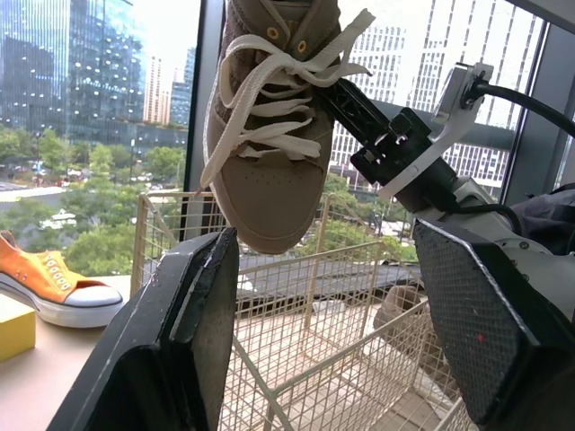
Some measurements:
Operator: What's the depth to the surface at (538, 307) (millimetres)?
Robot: 62 mm.
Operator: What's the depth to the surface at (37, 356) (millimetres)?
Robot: 373 mm.
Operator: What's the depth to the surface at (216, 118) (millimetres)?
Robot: 206 mm.
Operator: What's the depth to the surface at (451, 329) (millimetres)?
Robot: 82 mm.
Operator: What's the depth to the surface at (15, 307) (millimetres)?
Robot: 396 mm.
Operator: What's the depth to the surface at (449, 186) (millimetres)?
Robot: 239 mm.
